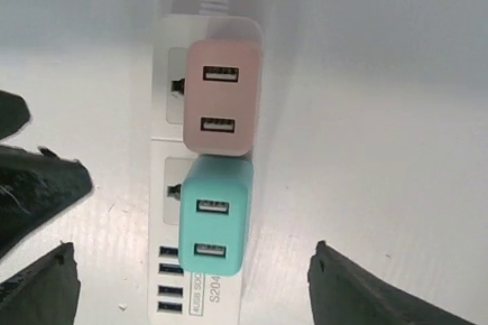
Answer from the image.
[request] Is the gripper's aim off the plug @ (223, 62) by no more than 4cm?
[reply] Yes
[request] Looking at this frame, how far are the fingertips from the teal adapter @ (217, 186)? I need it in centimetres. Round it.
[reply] About 4cm
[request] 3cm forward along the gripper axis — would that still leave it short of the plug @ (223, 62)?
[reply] Yes
